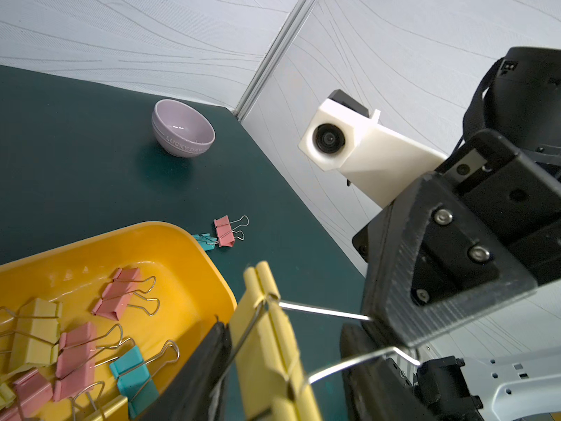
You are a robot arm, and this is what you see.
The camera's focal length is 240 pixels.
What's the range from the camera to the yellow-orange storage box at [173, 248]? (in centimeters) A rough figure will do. 30
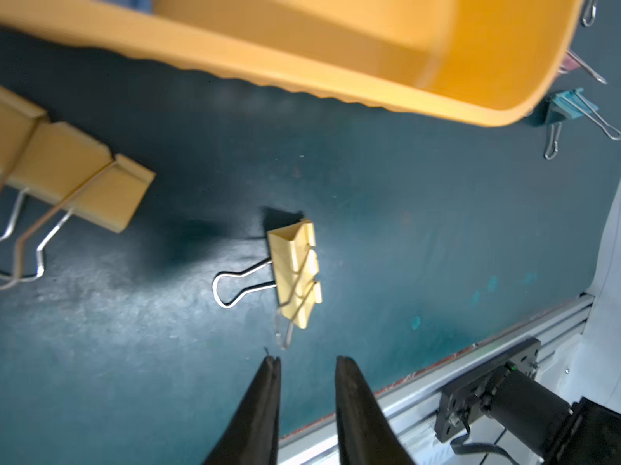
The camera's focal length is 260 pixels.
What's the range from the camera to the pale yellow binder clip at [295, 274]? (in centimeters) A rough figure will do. 14
